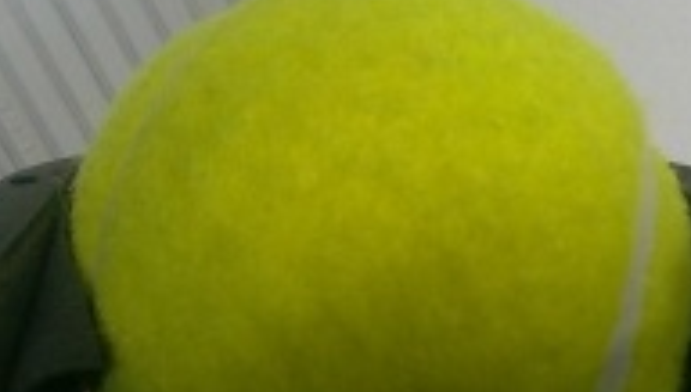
Is the surface at column 8, row 91 further away from the camera than the surface at column 581, row 386?
Yes
Find the depth of the tennis ball at pixel column 383, row 278. Spell it out.
Two inches
Work out how far the surface at column 329, row 289 is from the camera's viewpoint. Spell it out.
Two inches
Estimate the camera's range to the surface at column 462, row 318. Spell it out.
Two inches
